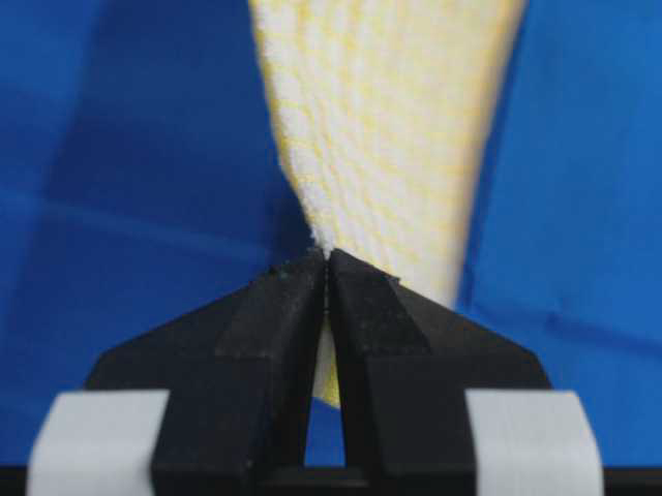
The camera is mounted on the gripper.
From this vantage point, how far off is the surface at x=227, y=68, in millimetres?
roughly 286 mm
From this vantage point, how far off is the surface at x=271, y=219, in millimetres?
roughly 279 mm
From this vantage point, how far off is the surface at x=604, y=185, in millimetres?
roughly 303 mm
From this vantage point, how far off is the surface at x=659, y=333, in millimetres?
roughly 298 mm
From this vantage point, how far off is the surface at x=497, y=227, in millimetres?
roughly 294 mm
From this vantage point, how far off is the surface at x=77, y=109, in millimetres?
roughly 275 mm
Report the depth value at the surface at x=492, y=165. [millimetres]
roughly 296 mm
